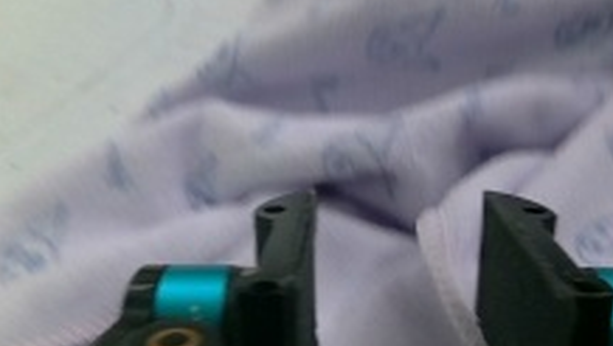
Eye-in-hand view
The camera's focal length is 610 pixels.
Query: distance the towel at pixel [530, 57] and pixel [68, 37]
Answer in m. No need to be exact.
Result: roughly 0.20 meters
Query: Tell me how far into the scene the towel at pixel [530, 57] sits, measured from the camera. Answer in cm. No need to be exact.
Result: roughly 19 centimeters
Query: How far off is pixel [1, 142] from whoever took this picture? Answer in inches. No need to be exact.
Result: roughly 9 inches
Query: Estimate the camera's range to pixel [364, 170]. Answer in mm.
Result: roughly 185 millimeters
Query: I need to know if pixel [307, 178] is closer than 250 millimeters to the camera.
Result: yep
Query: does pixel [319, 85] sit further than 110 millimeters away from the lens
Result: yep
